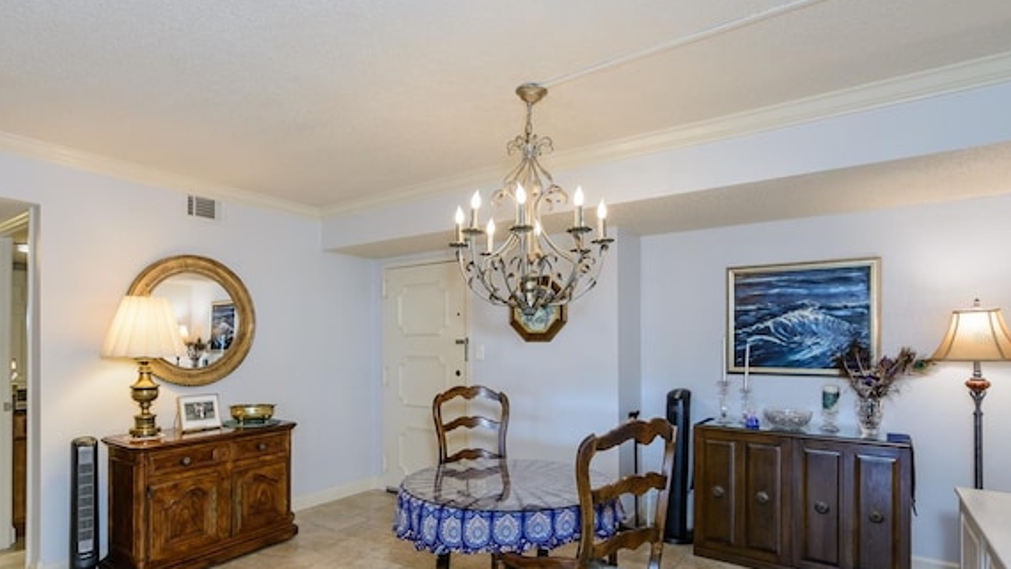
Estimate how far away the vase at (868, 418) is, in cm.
307.6
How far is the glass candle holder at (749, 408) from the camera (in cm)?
363.1
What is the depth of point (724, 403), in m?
3.693
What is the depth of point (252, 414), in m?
3.737
